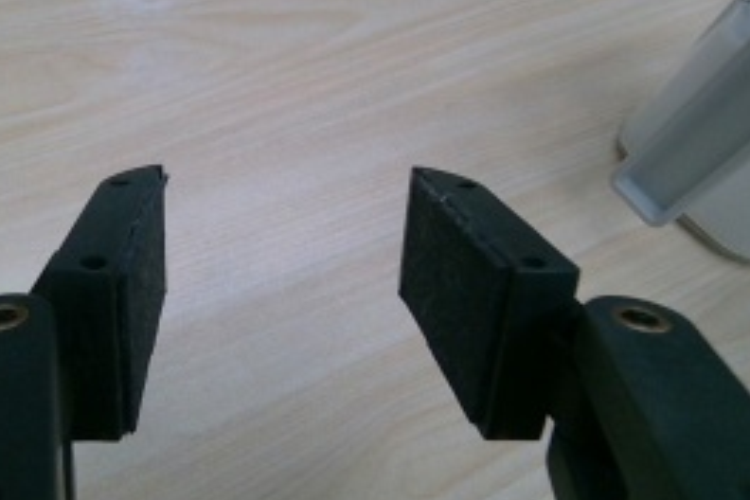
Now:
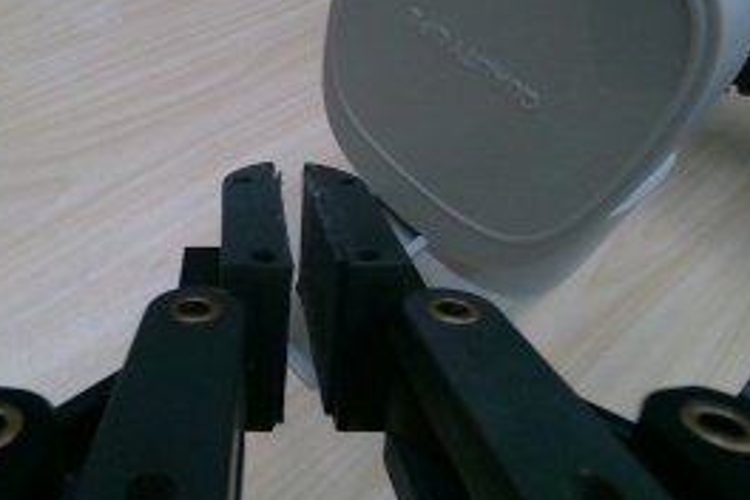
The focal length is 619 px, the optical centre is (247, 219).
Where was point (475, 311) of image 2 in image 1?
on the gripper
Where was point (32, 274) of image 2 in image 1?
[329, 90]
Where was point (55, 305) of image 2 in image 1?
[354, 121]
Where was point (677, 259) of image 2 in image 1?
out of view
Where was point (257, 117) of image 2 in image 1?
out of view
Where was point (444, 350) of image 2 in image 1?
on the gripper
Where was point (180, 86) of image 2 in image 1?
out of view
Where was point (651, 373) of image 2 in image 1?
out of view
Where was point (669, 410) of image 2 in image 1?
on the gripper
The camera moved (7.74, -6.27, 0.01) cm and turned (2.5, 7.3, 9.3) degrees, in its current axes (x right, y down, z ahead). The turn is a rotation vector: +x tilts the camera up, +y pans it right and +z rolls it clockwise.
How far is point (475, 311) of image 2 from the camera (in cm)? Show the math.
In image 1: it moves with the camera, so can't triangulate
Estimated depth: about 7.5 cm
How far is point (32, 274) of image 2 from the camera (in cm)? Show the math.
In image 1: (329, 90)
Lens distortion: small
With the camera's turn undone = (329, 90) rotated by (-2.5, -7.3, -9.3) degrees = (230, 114)
Disparity in x = 230 - 32 = 198 px
Pixels from centre = 230 - 247 = -17 px
Depth = (focal length * move right - pixels from centre * move ahead) / disparity = (619 * 7.74 - (-17) * 0.01) / 198 = (4791.06 - (-0.17)) / 198 = 4791.23 / 198 = 24.2 cm
